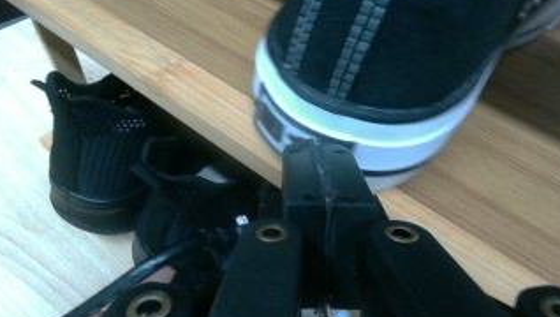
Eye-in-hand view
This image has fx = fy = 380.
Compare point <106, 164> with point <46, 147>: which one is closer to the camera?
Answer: Point <106, 164>
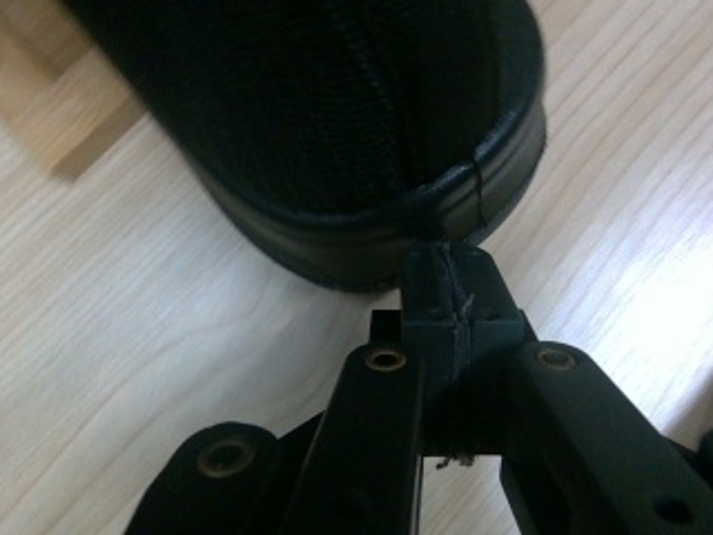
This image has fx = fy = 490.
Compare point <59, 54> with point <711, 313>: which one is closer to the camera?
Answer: Point <711, 313>
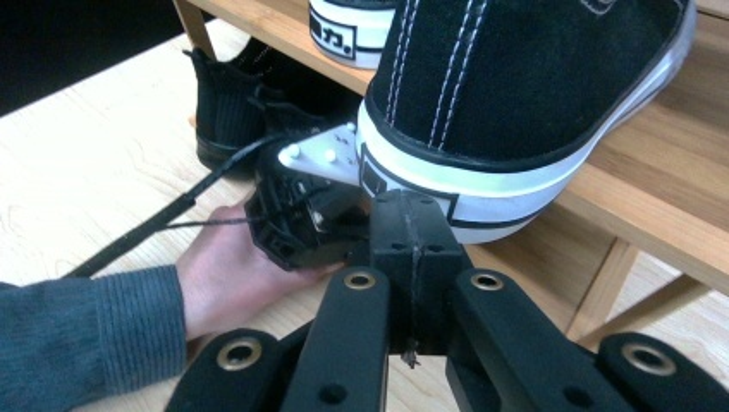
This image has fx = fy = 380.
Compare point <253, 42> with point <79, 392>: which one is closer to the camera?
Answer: Point <79, 392>
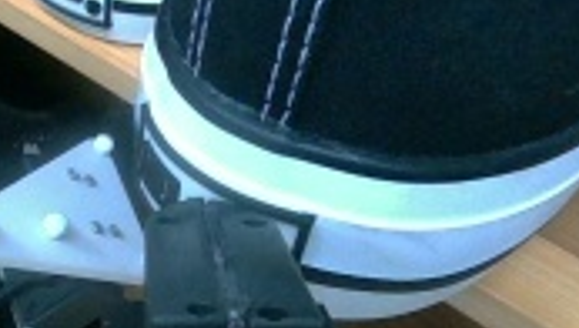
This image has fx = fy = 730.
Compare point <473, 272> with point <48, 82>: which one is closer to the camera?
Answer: Point <473, 272>
